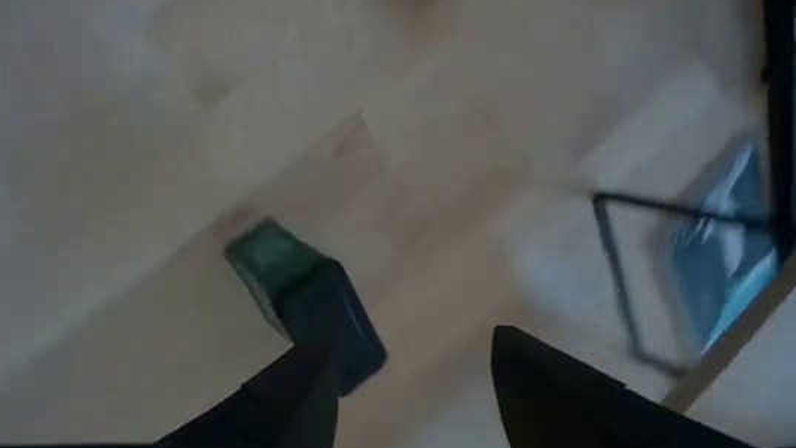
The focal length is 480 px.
Q1. How far left or right should I steer the arm to line up with the box located at [301, 298] (centimeters)? Just the number. Positive means right.
A1. -3.7

